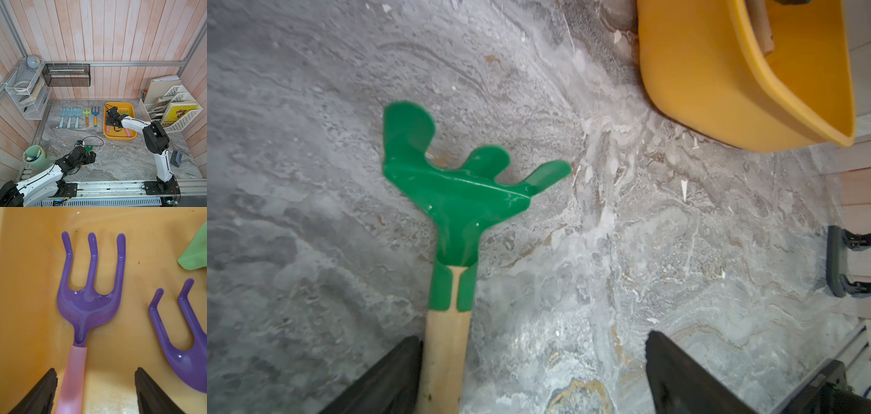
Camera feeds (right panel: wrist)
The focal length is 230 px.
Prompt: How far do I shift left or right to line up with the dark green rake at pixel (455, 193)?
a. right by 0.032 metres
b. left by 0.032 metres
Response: b

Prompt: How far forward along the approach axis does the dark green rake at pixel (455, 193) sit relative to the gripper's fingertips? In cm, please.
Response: 2.5 centimetres

